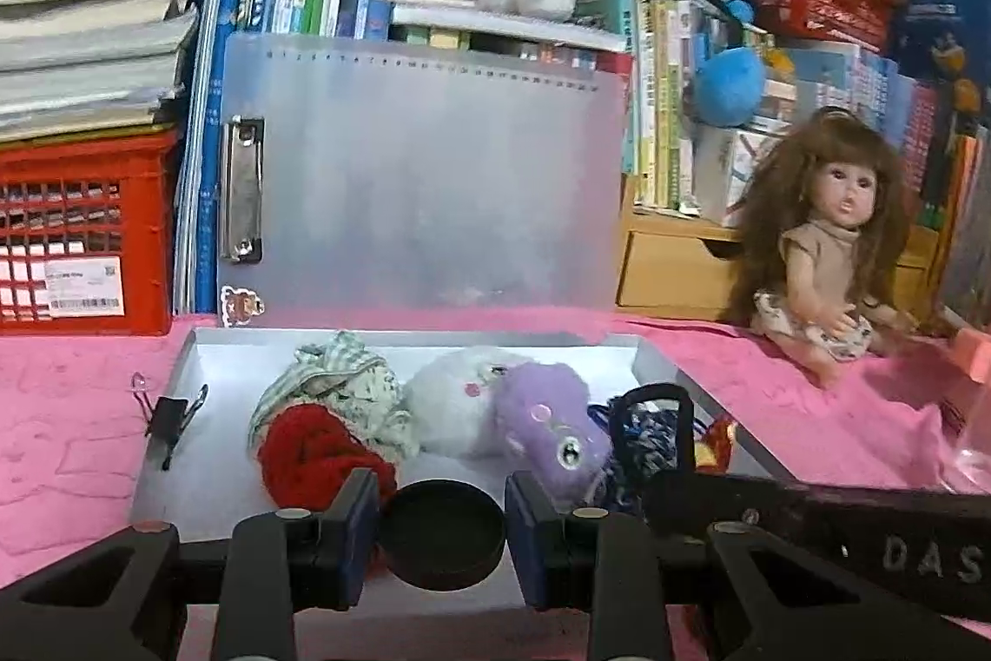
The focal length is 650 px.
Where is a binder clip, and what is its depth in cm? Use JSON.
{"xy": [170, 415], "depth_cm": 27.6}
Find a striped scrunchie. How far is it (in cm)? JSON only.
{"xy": [327, 380], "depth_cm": 31.4}
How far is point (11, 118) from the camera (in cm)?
33.3
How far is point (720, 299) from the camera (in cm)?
58.8
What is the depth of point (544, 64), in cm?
46.9
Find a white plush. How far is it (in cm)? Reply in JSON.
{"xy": [457, 389], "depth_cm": 32.8}
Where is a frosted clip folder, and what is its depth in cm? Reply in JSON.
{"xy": [422, 181], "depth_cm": 46.5}
